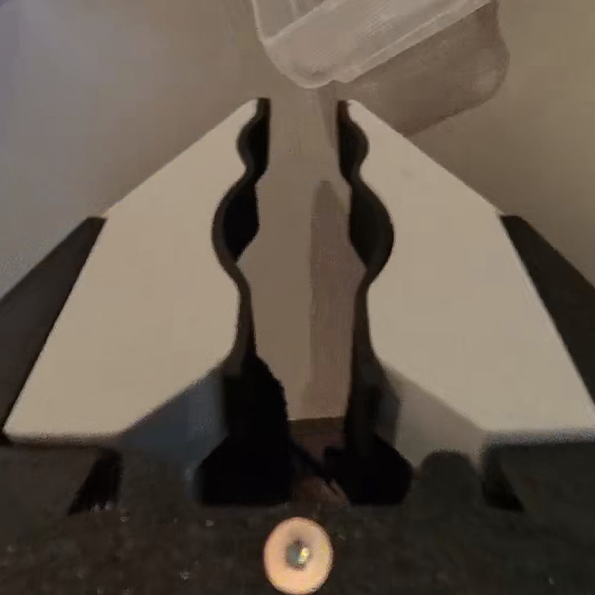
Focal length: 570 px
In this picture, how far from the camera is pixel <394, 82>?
159 mm
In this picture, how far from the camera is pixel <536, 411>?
70 mm
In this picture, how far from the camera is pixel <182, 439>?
75 mm
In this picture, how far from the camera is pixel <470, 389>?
72 mm
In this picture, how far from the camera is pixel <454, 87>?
148 mm
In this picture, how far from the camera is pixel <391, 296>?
82 mm
